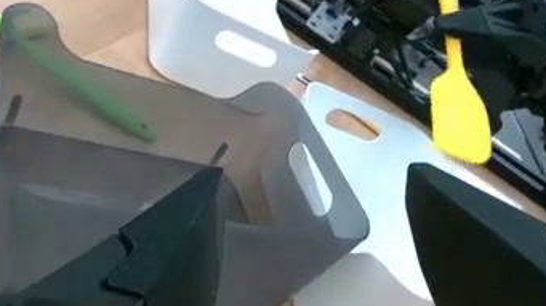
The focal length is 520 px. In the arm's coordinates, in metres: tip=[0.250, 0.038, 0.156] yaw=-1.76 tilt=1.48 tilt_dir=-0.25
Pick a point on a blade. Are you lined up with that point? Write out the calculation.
Blade: at (461, 111)
Spot straight below the gripper: below the picture
Gap right in the picture: about 0.151 m
Gap up in the picture: about 0.209 m
Picture right, in the arm's axes = (cos(yaw), sin(yaw)) = (cos(-1.76), sin(-1.76)) = (-0.188, -0.982)
Picture up, in the arm's axes = (-sin(yaw), cos(yaw)) = (0.982, -0.188)
Move = gap right * picture right + gap up * picture up = 0.151 * (-0.188, -0.982) + 0.209 * (0.982, -0.188) = (0.177, -0.188) m
Goal = tip + move = (0.250, 0.038) + (0.177, -0.188) = (0.427, -0.150) m
Length of the move = sqrt(0.177^2 + (-0.188)^2) = 0.258 m
Lined up (within 0.02 m)? 0.258 >= 0.02, so no
